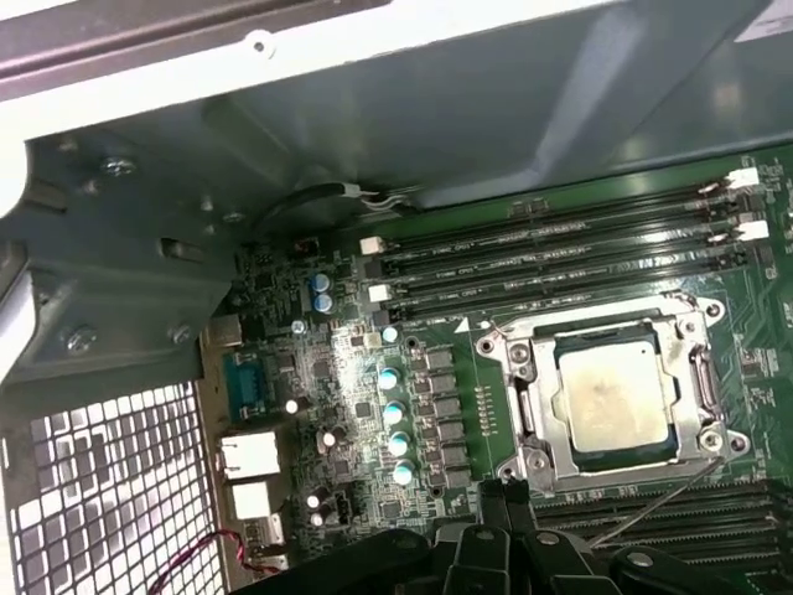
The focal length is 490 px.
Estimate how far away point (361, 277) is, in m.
0.222
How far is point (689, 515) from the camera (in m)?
0.201
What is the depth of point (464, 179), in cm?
19.8
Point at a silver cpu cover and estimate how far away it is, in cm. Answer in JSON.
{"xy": [610, 378], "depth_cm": 20.0}
